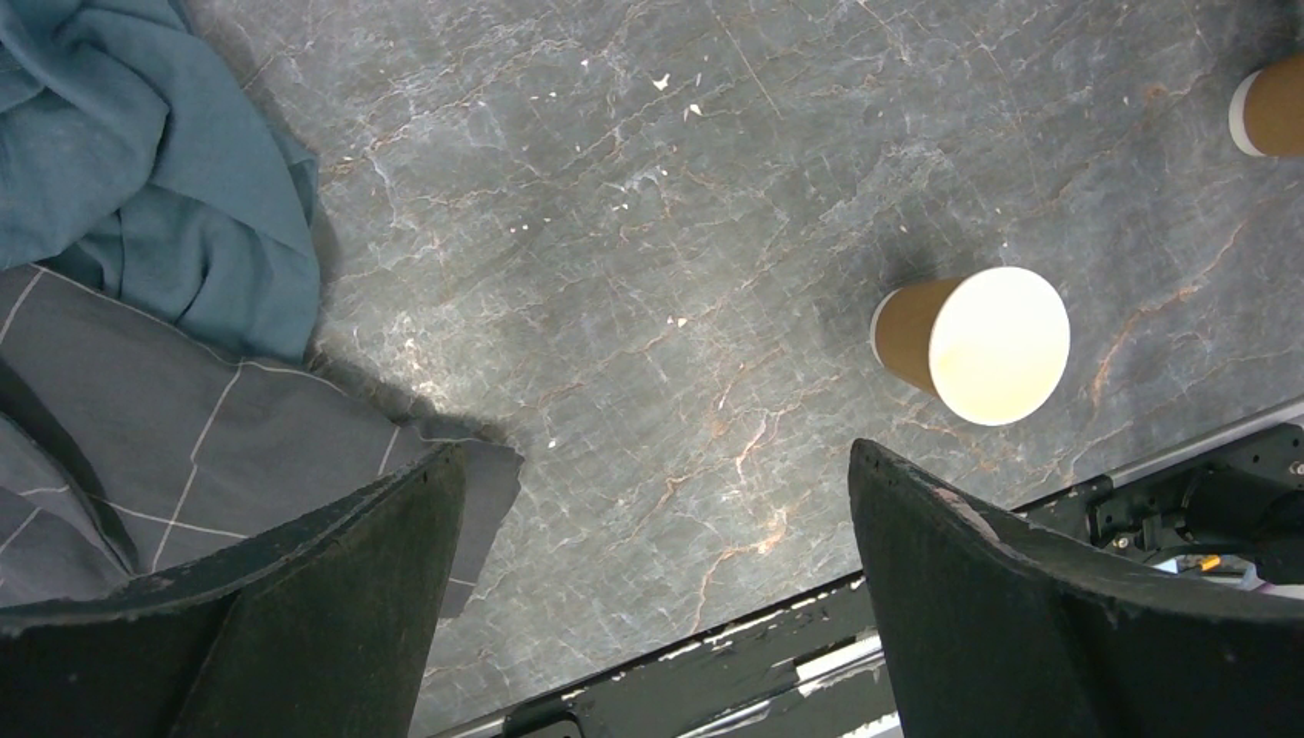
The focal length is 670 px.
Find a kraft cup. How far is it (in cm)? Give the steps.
Pixel: (971, 334)
Edge pixels: (959, 278), (989, 424)
Size in pixels = sqrt((989 - 959)^2 + (424 - 278)^2) = 149 px
Real size: about 8.4 cm
Depth = focal length * real size / size in pixels = 670 * 8.4 / 149 = 37.8 cm
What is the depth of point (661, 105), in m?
0.396
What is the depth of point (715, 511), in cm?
44.4
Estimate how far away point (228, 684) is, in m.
0.067
